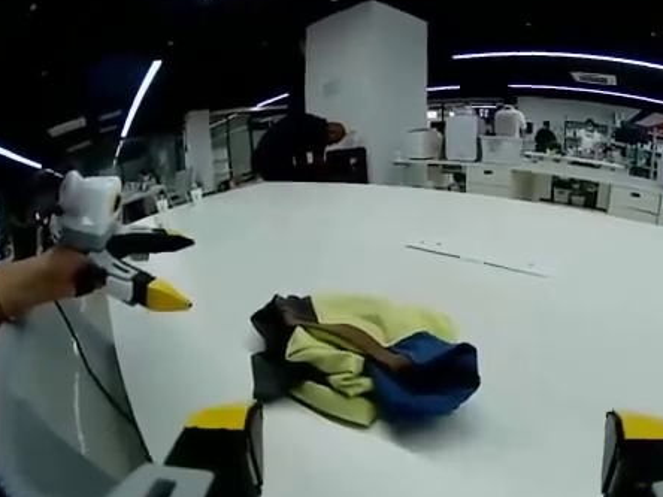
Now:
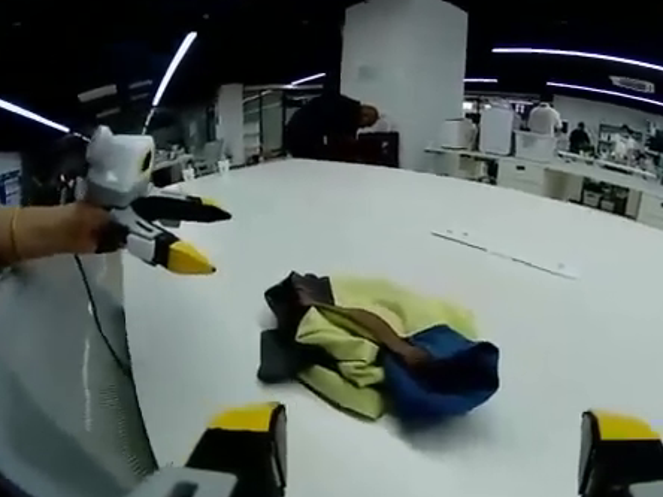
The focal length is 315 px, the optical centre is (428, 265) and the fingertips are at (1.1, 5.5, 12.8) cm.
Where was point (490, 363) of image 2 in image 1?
[469, 362]
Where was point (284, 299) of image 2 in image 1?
[270, 321]
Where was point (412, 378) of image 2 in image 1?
[397, 384]
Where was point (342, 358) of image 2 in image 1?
[330, 372]
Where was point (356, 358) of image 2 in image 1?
[343, 371]
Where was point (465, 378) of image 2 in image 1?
[445, 378]
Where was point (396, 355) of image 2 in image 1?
[381, 364]
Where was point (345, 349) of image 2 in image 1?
[332, 363]
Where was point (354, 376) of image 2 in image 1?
[343, 388]
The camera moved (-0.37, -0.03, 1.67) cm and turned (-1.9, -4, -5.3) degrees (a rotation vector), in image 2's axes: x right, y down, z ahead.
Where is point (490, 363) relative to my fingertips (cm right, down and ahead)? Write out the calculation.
Same point in image 1: (469, 362)
Lens distortion: small
Without the rotation = (469, 362) rotated by (1.9, 4, 5.3) degrees = (482, 356)
Disparity in x = 482 - 490 = -8 px, too small to triangulate
Estimated depth ≈ 23.3 cm
Right of the camera ≈ 4.8 cm
Down from the camera ≈ 7.6 cm
From the fingertips = (right, down, depth) - fingertips = (4.8, 7.6, 23.3) - (1.1, 5.5, 12.8) = (3.7, 2.1, 10.5) cm
Between the fingers? no
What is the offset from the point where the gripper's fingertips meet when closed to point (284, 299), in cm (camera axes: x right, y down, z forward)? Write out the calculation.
Same point in image 1: (270, 321)
Lens distortion: too large to triangulate
Estimated depth ≈ 31.2 cm
Right of the camera ≈ -15.5 cm
Down from the camera ≈ 3.6 cm
From the fingertips = (right, down, depth) - fingertips = (-15.5, 3.6, 31.2) - (1.1, 5.5, 12.8) = (-16.6, -1.9, 18.4) cm
Between the fingers? no
